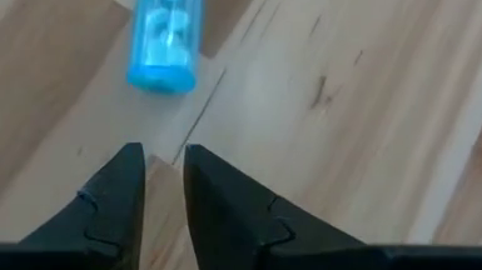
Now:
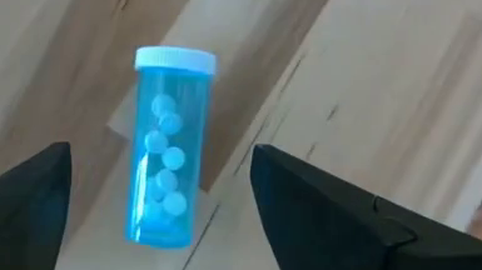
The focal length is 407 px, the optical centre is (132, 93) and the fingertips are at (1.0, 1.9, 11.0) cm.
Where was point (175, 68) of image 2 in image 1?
out of view
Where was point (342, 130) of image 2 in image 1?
[346, 7]
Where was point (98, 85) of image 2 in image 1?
out of view
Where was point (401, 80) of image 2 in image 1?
out of view
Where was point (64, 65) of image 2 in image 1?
out of view
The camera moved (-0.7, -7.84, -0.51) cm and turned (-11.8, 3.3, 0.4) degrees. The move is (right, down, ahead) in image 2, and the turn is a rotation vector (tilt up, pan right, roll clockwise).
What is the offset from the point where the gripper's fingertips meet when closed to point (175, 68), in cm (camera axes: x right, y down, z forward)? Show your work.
Same point in image 1: out of view, so can't triangulate
Depth by eye ≈ 13.3 cm
Right of the camera = (x - centre x) * depth / focal length = (175 - 132) * 13.3 / 407 = 1.4 cm
Down from the camera = (y - centre y) * depth / focal length = (68 - 93) * 13.3 / 407 = -0.8 cm
Offset = (right, down, depth) - fingertips = (1.4, -0.8, 13.3) - (1.0, 1.9, 11.0) = (0.4, -2.7, 2.3) cm
Between the fingers? no
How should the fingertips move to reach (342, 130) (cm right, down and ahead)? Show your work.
Same point in image 1: (346, 7)
Lens distortion: small
Corrected for the turn = (346, 7) rotated by (11.8, -3.3, -0.4) degrees = (329, -83)
Parallax in y = -83 - 130 = -213 px
Pixels from centre = -83 - 93 = -176 px
Depth = (focal length * move down - pixels from centre * move ahead) / parallax = (407 * (-7.84) - (-176) * (-0.51)) / (-213) = (-3190.88 - 89.76) / (-213) = -3280.64 / (-213) = 15.4 cm
Right of the camera = (x - centre x) * depth / focal length = (342 - 132) * 15.4 / 407 = 7.9 cm
Down from the camera = (y - centre y) * depth / focal length = (130 - 93) * 15.4 / 407 = 1.4 cm
Offset = (right, down, depth) - fingertips = (7.9, 1.4, 15.4) - (1.0, 1.9, 11.0) = (6.9, -0.5, 4.4) cm
Between the fingers? no
